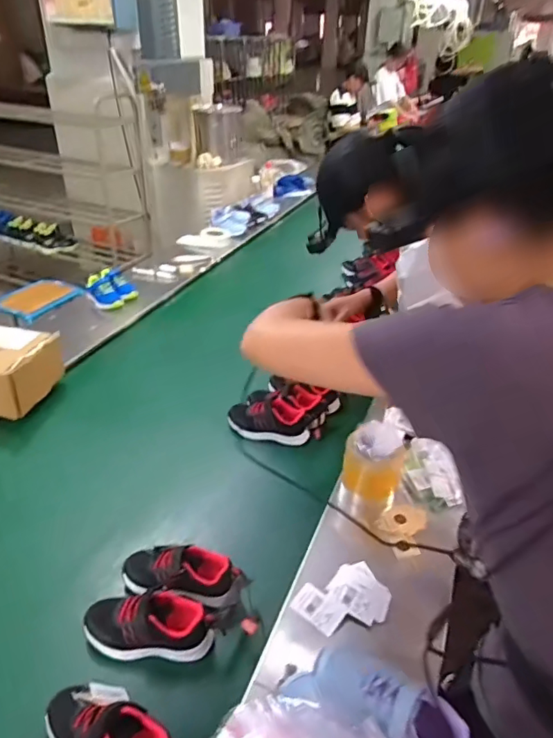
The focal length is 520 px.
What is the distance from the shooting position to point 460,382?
0.482 metres

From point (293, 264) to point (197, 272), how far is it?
43.8cm

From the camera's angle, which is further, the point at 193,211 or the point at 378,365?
the point at 193,211

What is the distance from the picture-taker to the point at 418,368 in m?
0.504

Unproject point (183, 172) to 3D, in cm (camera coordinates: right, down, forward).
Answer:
(-41.1, -86.5, 228.6)

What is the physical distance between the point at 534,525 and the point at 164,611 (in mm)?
519

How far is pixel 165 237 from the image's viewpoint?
8.028ft

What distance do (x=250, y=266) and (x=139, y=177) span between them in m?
0.855

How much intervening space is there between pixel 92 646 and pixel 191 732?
7.12 inches

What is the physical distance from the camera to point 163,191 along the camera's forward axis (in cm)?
235.0

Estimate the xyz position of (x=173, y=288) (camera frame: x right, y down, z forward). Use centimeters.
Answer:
(-35.7, -27.8, 180.2)

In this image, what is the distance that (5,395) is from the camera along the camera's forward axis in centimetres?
108.4

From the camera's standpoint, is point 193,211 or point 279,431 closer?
point 279,431

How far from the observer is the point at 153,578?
0.818m

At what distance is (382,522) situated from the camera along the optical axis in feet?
3.137

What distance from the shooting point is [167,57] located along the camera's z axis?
1.935 metres

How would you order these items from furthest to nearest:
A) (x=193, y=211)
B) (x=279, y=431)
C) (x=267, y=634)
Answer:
(x=193, y=211) > (x=279, y=431) > (x=267, y=634)

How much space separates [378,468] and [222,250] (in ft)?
4.332

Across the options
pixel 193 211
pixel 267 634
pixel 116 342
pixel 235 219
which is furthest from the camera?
pixel 193 211

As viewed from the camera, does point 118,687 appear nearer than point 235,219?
Yes

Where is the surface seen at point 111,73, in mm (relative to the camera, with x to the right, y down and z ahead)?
(-753, -1347, 2365)

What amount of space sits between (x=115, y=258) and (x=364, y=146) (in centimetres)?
163.4

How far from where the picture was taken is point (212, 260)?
1.992 m
